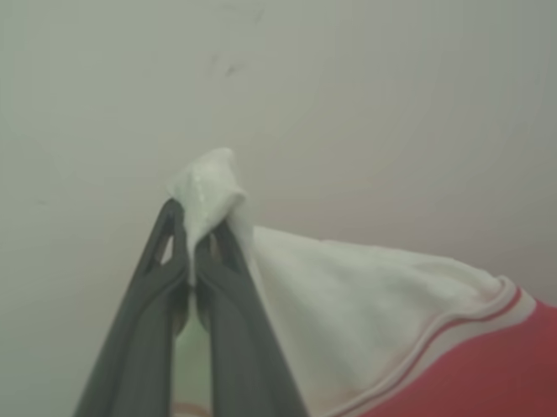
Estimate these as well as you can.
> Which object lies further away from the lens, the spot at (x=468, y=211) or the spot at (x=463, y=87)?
the spot at (x=468, y=211)
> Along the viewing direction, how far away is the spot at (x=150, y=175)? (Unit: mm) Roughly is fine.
272 millimetres
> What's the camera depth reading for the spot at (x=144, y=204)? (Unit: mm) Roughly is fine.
280 millimetres
